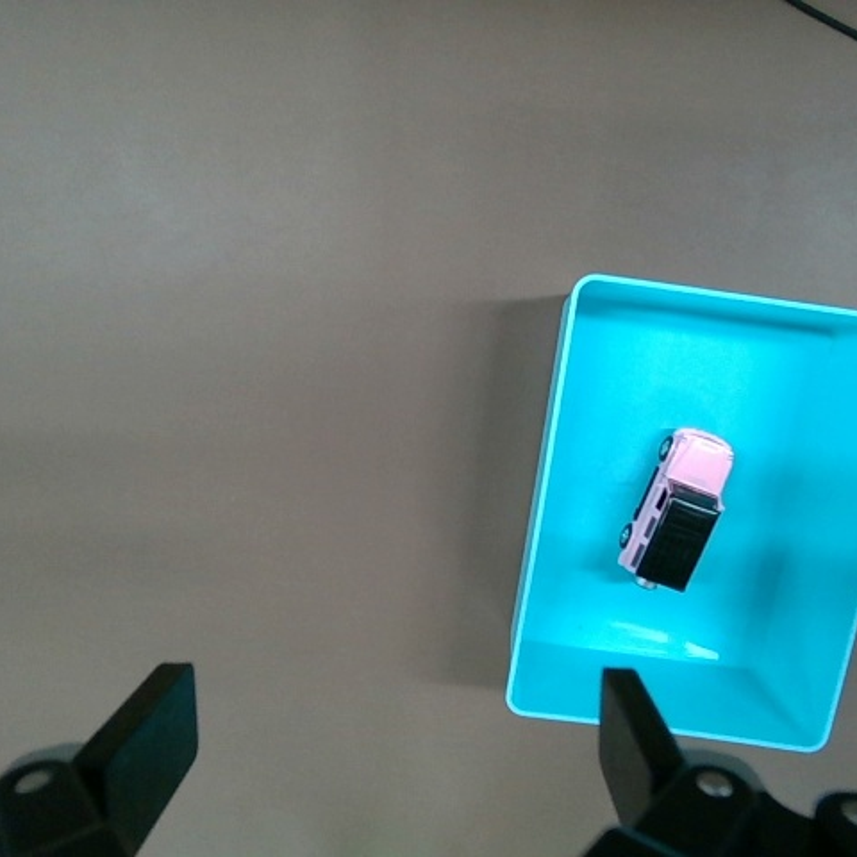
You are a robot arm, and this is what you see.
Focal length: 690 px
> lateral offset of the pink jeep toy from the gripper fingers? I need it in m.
Approximately 0.185 m to the right.
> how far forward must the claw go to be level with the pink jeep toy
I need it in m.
About 0.359 m.
